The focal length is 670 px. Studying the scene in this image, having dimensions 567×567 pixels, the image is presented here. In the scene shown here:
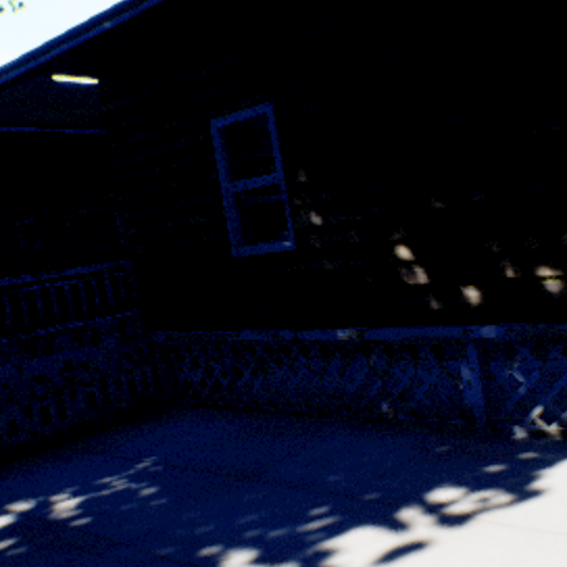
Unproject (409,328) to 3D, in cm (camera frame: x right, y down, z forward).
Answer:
(126, 45, 637)

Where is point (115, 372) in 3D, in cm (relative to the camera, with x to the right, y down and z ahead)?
(-210, 119, 923)

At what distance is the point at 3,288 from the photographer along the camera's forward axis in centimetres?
2190

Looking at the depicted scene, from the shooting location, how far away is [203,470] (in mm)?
6673

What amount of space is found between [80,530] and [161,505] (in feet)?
2.11

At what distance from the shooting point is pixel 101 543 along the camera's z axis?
5.42 m

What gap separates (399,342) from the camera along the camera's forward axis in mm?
6688

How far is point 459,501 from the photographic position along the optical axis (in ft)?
15.7

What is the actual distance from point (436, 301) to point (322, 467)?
1.88 meters

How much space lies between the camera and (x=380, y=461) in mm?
5922

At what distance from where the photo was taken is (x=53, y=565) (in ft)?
17.0

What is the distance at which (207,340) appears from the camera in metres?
8.88

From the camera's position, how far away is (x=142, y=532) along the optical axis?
545 centimetres

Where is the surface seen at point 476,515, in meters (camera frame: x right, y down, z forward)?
(1.37, 1.65, 4.49)
